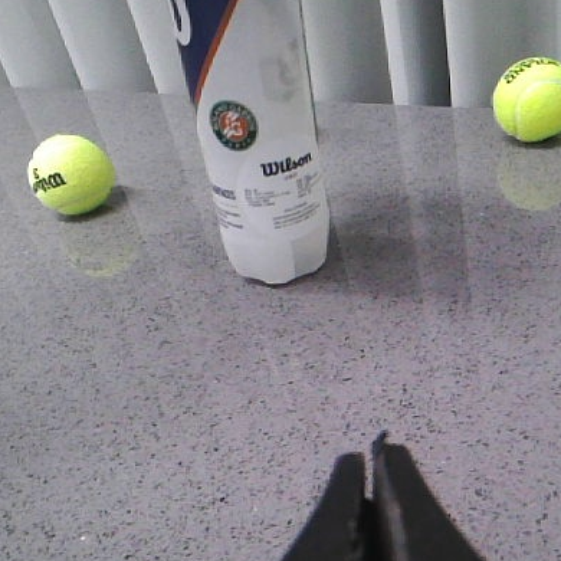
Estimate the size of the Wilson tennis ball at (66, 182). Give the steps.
Actual size ≈ 6.4 cm
Edges: (55, 208), (86, 139)
Size in pixels = √((86 - 55)² + (208 - 139)²) = 76 px
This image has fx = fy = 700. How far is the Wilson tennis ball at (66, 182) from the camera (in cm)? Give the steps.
Depth = focal length × actual size / size in pixels = 700 × 6.4 / 76 = 58.9 cm
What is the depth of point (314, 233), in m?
0.44
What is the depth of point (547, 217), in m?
0.48
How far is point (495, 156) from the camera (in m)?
0.58
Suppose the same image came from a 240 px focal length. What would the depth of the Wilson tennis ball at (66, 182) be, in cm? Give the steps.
Depth = focal length × actual size / size in pixels = 240 × 6.4 / 76 = 20.2 cm
